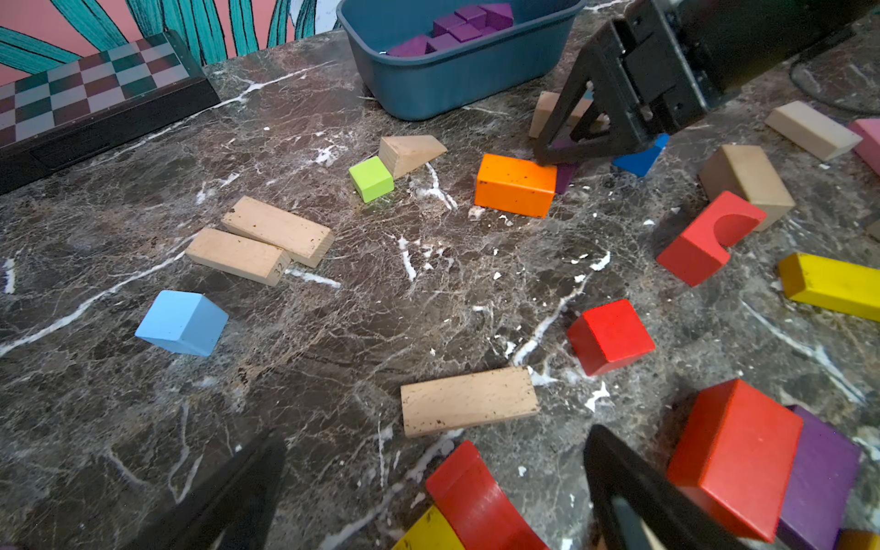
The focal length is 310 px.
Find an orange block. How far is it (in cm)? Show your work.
Pixel: (514, 184)
Edge pixels: (477, 178), (554, 193)
Span in pixels = √((554 − 477)² + (193 − 178)²) = 78 px
Physical span ≈ 5.9 cm
Depth = focal length × physical span ÷ span in pixels = 310 × 5.9 ÷ 78 = 23.4 cm
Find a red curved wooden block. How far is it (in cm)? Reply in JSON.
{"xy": [695, 256], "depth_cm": 20.3}
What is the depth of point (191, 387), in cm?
19.7
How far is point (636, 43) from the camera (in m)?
0.166
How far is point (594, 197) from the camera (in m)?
0.262
